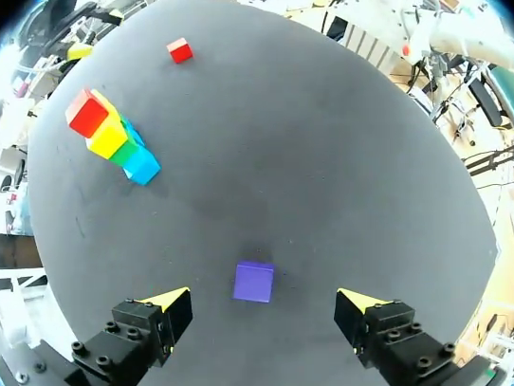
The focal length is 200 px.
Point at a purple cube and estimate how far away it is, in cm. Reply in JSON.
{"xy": [253, 282], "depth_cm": 15.8}
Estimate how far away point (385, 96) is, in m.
0.202
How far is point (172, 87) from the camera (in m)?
0.218
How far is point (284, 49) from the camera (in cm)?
21.7
